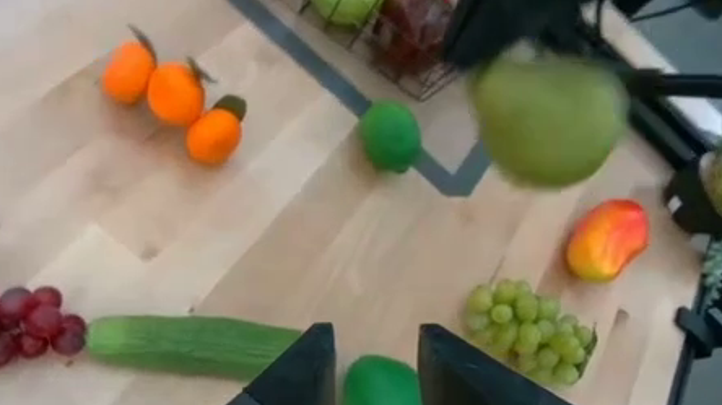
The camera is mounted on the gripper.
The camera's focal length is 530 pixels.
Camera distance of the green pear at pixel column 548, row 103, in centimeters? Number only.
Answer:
23.9
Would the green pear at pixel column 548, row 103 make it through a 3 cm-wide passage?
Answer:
No.
